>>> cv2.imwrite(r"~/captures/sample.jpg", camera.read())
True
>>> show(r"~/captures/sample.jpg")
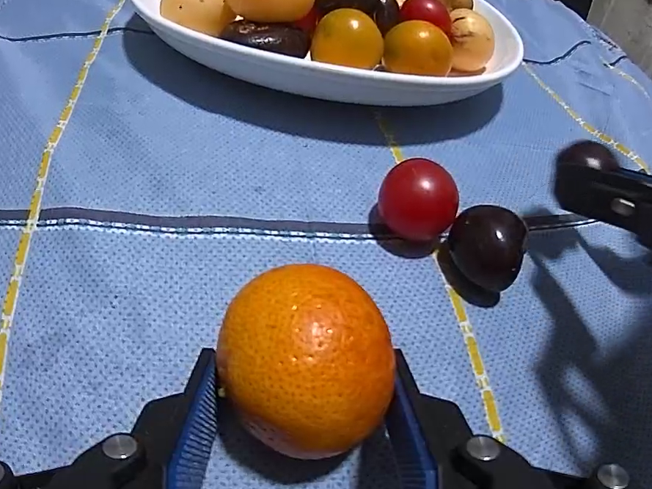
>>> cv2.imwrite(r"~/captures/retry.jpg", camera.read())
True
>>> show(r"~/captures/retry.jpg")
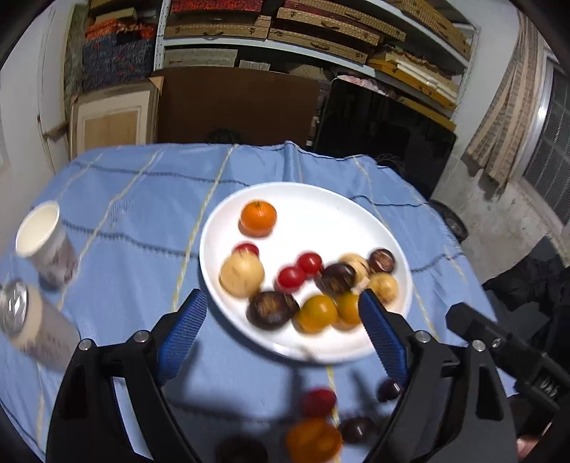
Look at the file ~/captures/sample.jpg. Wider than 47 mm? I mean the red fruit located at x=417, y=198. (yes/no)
No.
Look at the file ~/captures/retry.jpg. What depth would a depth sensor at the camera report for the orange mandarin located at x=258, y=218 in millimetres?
About 256 mm from the camera.
